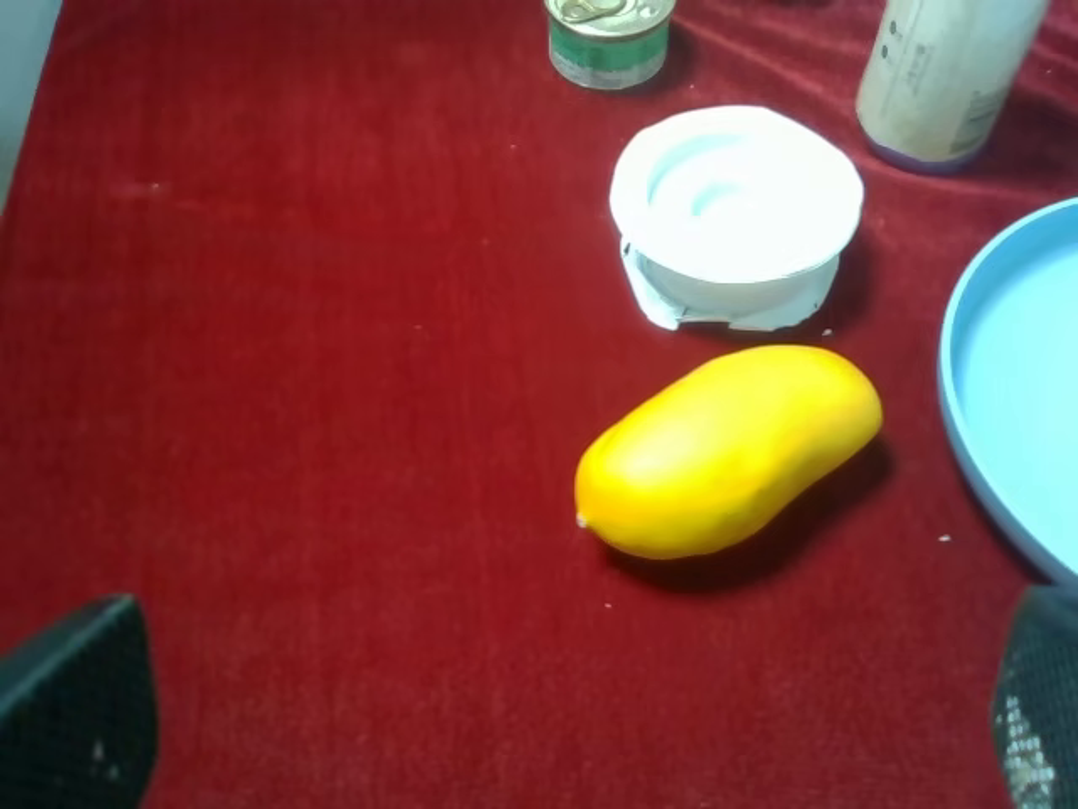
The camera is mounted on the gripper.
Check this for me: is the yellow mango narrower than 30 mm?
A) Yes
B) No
B
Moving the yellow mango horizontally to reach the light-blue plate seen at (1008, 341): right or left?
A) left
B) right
B
